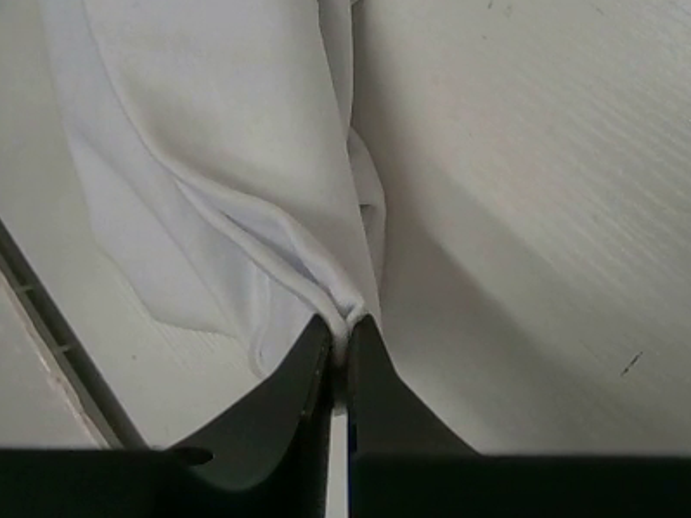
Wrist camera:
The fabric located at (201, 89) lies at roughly 19.8 centimeters from the camera.
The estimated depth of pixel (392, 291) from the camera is 21.6 centimeters.
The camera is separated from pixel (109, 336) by 35.6 centimeters.
